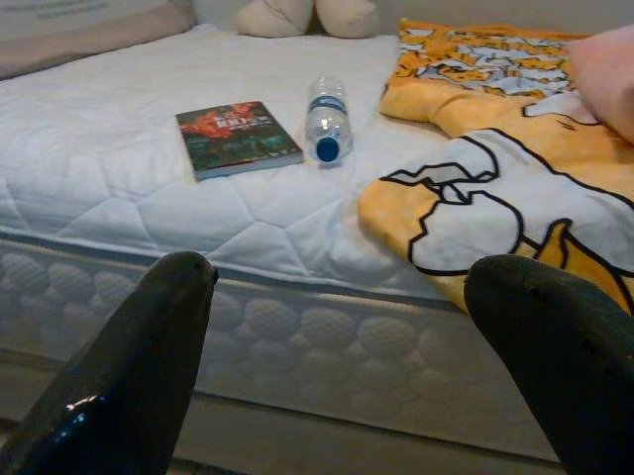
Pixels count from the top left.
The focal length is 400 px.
Estimate the camera's range to the spot at (476, 124).
(A) 155 cm
(B) 266 cm
(C) 53 cm
(D) 91 cm
Answer: (C)
Find the depth of the spot at (369, 185).
(A) 46 cm
(B) 22 cm
(C) 98 cm
Answer: (A)
Can you see whether the spot at (379, 196) or the spot at (514, 336) is farther from the camera?
(A) the spot at (379, 196)
(B) the spot at (514, 336)
Answer: (A)
The spot at (240, 370) vs the spot at (609, 191): is the first one farther from the camera?
(A) No
(B) Yes
Answer: (B)
Along the viewing direction, how far away is the spot at (373, 231)?
(A) 43 cm
(B) 17 cm
(C) 11 cm
(D) 27 cm
Answer: (A)
Please determine how far apart the spot at (369, 185) and the spot at (379, 196) are.
(A) 2 cm
(B) 1 cm
Answer: (A)
What is the Euclidean distance between the spot at (240, 370) and the spot at (373, 231)?
(A) 28 cm
(B) 13 cm
Answer: (A)
